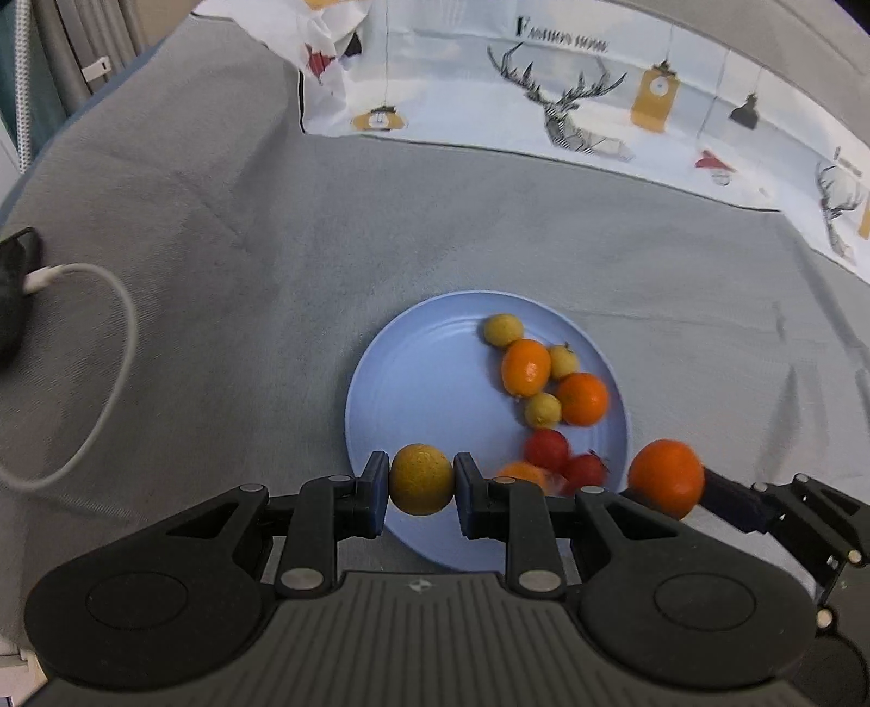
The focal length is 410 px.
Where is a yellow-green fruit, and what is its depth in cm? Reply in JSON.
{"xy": [422, 485], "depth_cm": 12.3}
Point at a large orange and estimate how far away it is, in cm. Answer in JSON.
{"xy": [666, 476], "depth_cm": 14.3}
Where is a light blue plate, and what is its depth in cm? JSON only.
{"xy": [424, 370], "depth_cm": 28.2}
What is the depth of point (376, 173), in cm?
37.1
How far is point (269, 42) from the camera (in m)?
0.266
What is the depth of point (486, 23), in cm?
36.9
